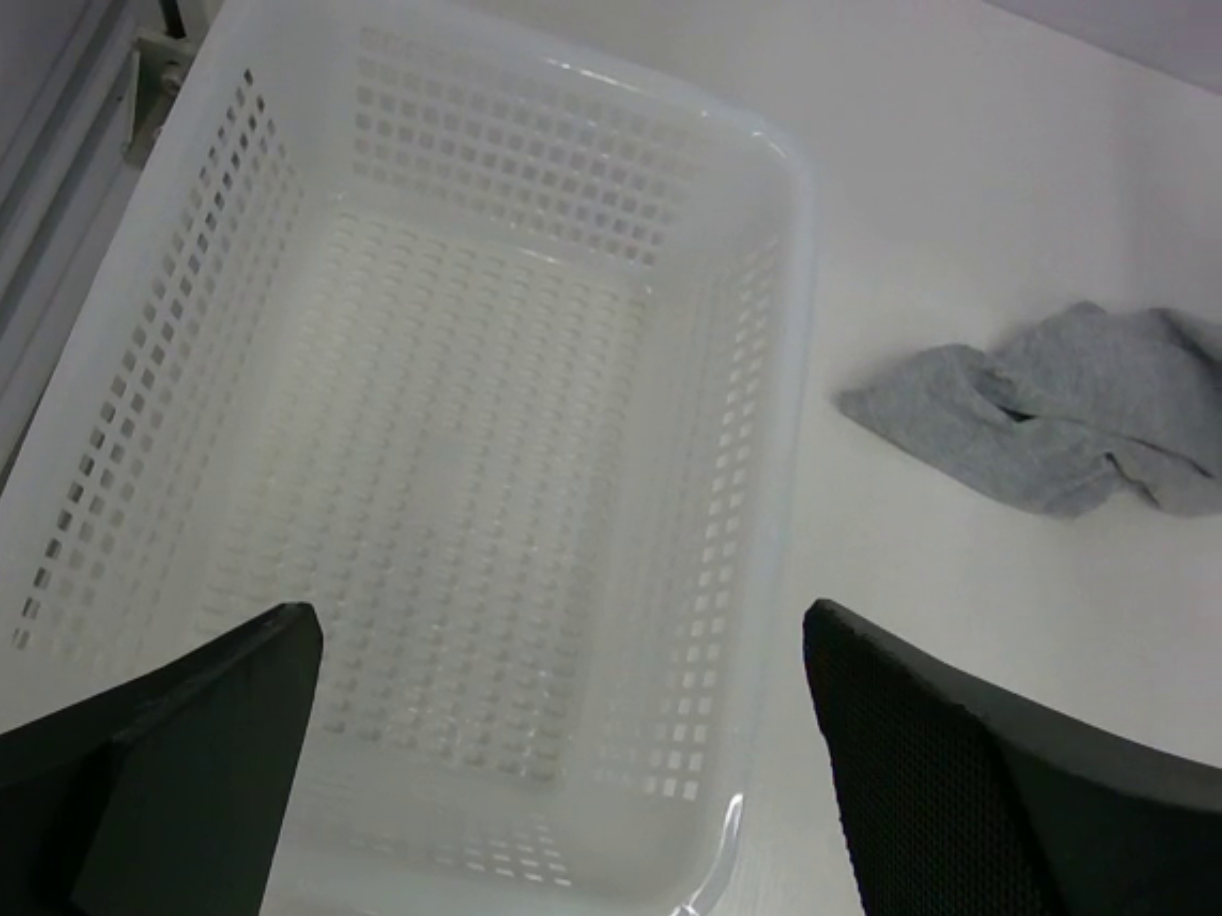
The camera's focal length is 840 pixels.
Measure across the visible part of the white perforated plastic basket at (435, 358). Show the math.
Actual size: about 26.8 cm
Opposite edges: (77, 321), (771, 603)
Apparent size = sqrt((771 - 77)^2 + (603 - 321)^2) = 749 px
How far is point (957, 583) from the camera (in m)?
0.45
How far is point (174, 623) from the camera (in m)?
0.36
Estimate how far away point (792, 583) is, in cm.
42.9
